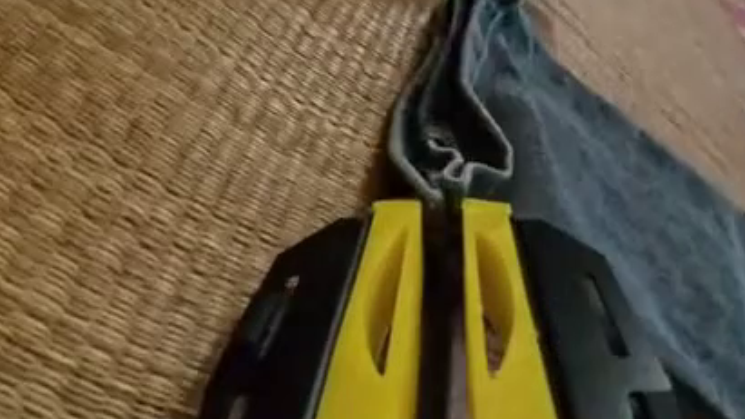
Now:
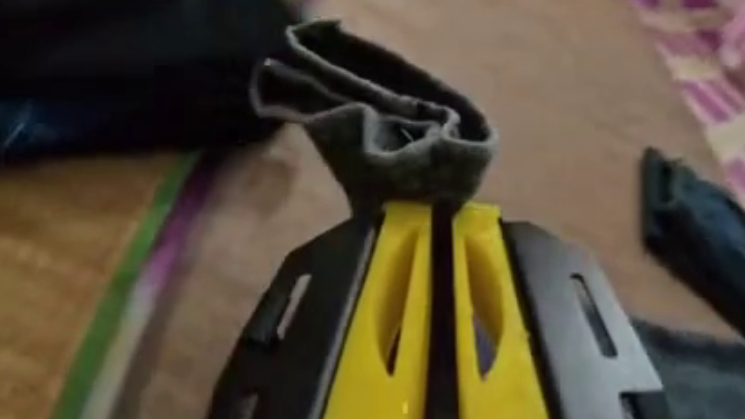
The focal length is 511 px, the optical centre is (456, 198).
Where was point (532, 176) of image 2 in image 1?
[694, 97]
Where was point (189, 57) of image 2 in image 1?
out of view
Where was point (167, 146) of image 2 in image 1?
out of view
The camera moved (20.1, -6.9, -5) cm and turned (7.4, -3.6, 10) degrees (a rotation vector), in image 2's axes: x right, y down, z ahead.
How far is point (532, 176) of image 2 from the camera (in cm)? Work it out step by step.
Same point in image 1: (694, 97)
Lens distortion: too large to triangulate
Depth ≈ 59.1 cm
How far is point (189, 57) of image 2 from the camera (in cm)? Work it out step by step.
Same point in image 1: out of view, so can't triangulate
Depth ≈ 30.8 cm
